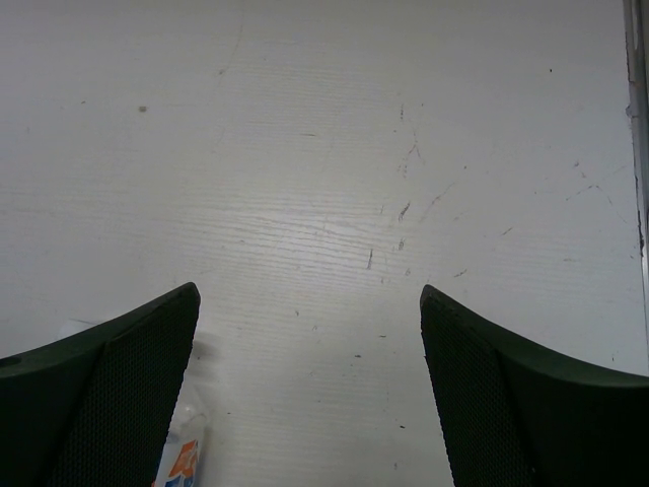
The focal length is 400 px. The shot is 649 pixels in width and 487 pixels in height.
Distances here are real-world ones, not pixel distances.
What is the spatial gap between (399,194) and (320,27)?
16.3cm

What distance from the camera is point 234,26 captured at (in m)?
0.343

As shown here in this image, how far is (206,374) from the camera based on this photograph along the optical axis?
27.8 cm

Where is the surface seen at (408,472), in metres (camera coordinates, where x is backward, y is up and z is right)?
(-0.254, -0.144, 0.054)

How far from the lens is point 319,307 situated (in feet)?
0.926

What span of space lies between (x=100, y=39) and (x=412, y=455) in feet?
1.389

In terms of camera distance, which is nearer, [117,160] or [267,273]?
[267,273]

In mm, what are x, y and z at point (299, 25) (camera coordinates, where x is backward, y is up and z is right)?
(-337, 191, -22)

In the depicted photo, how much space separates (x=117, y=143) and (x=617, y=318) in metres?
0.397

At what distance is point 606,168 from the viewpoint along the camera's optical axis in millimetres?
287

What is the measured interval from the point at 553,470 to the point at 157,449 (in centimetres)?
10.1

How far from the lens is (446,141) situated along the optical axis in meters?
0.302

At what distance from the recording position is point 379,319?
0.277 metres

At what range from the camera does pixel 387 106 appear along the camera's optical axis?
31.3 centimetres

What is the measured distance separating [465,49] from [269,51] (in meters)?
0.162

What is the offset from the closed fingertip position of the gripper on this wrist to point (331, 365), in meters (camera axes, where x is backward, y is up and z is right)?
(-0.123, -0.063, 0.011)

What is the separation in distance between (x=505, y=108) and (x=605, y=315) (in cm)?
16.6

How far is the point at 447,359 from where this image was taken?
113 mm

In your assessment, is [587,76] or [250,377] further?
[587,76]

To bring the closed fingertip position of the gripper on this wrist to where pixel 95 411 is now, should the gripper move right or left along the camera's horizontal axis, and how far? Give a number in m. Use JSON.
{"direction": "left", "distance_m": 0.042}

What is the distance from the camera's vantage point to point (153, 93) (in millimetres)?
334

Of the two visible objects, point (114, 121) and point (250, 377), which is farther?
point (114, 121)

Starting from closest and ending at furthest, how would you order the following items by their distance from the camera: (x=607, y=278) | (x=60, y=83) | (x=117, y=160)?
(x=607, y=278)
(x=117, y=160)
(x=60, y=83)

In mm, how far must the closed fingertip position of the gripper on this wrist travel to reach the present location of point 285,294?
140

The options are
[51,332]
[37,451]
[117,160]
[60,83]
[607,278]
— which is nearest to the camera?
[37,451]

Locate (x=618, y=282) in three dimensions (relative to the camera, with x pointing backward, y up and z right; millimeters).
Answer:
(-269, -23, 201)

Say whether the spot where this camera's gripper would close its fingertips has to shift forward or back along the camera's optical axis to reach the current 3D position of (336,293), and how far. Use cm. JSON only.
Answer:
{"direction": "forward", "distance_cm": 13.4}
